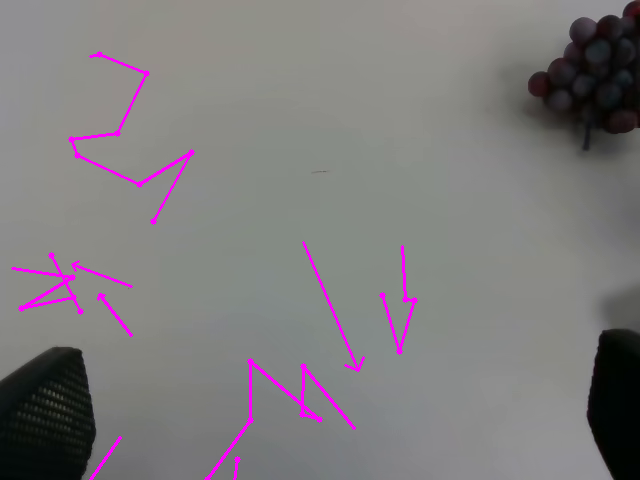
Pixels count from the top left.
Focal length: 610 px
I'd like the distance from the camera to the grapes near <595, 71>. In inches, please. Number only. 17.5
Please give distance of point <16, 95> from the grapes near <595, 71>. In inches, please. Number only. 17.2
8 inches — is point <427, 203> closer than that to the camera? No.
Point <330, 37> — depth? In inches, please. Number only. 20.6
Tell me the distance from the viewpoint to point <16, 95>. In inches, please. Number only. 18.9
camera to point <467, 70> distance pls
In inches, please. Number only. 19.9
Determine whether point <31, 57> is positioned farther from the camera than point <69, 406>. Yes.
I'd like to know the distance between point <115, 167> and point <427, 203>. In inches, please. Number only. 8.9
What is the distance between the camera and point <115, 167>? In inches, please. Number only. 17.5
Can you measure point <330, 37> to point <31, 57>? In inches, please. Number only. 9.7
